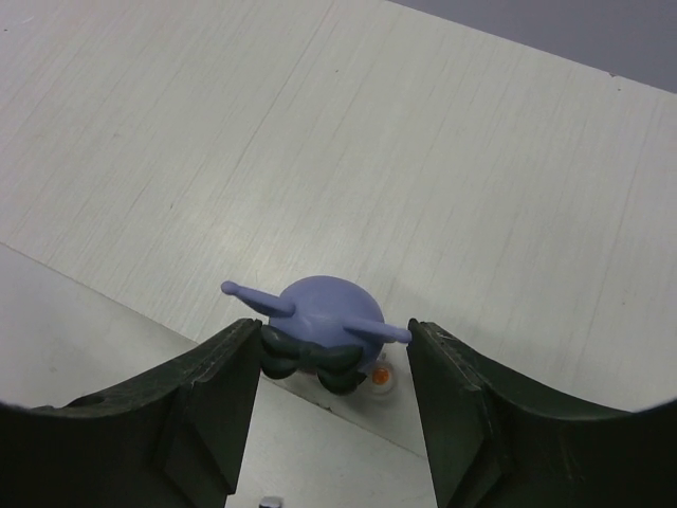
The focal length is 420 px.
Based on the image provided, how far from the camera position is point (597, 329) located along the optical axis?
0.165m

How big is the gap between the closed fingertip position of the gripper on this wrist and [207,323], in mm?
56

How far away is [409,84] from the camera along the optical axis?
20.1 cm

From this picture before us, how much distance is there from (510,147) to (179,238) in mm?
155

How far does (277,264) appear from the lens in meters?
0.178

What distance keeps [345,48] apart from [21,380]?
1.832 ft

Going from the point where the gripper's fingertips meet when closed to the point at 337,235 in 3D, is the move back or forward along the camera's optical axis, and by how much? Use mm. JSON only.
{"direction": "forward", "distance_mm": 31}

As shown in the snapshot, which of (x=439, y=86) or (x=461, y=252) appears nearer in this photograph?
(x=461, y=252)

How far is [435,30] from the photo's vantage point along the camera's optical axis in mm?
210

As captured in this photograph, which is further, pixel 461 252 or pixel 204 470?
pixel 461 252

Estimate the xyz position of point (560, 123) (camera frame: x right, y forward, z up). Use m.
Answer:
(0.105, 0.193, 0.060)

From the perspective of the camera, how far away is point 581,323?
0.546 ft

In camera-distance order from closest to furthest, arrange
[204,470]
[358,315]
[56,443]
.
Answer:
[56,443]
[204,470]
[358,315]

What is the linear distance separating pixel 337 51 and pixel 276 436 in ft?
1.378

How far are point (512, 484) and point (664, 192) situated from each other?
0.180 metres

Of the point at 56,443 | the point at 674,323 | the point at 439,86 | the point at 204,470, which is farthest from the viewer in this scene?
the point at 439,86

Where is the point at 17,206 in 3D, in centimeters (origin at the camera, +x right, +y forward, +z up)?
(-14.8, 19.1, 2.1)

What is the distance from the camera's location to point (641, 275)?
0.171m

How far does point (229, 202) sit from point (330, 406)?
9.8 centimetres

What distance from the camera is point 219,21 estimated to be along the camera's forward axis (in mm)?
217

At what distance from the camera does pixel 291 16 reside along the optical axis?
0.216 meters

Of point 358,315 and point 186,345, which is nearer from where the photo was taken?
point 358,315

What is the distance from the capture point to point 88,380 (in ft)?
1.655

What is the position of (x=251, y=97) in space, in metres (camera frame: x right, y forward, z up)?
(-0.042, 0.203, 0.076)

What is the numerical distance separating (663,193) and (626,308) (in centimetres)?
5.7

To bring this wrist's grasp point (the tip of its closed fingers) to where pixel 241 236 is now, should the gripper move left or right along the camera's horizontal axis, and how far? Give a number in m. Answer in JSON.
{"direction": "left", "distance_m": 0.038}

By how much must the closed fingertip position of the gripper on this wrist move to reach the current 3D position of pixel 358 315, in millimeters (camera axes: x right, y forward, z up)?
(9, -31, 1)
